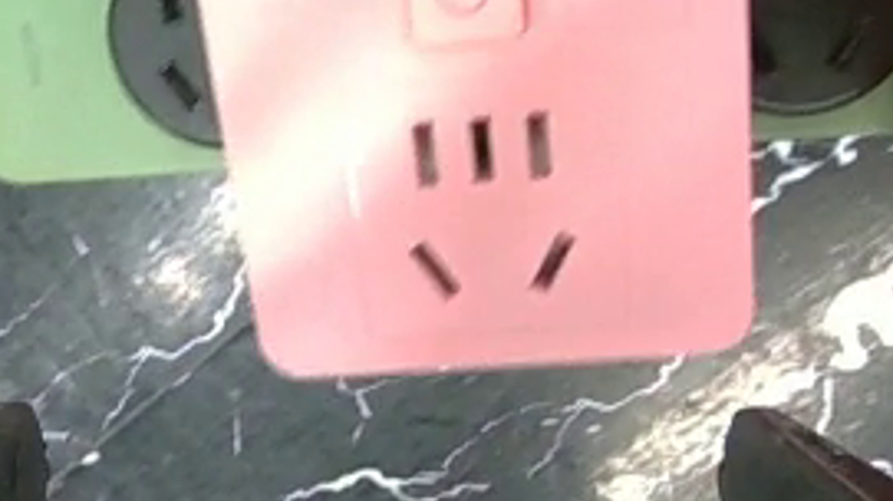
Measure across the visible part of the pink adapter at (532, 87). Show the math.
Real size ≈ 5.9 cm
Edge pixels: (213, 108), (752, 73)
Size in the image = √((752 − 213)² + (108 − 73)²) = 540 px
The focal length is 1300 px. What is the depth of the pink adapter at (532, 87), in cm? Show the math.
Distance = focal length × real size / size in the image = 1300 × 5.9 / 540 = 14.2 cm
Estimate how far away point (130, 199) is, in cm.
25.0
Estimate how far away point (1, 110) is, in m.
0.21
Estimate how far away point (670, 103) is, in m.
0.14
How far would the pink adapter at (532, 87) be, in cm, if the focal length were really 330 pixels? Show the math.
Distance = focal length × real size / size in the image = 330 × 5.9 / 540 = 3.6 cm
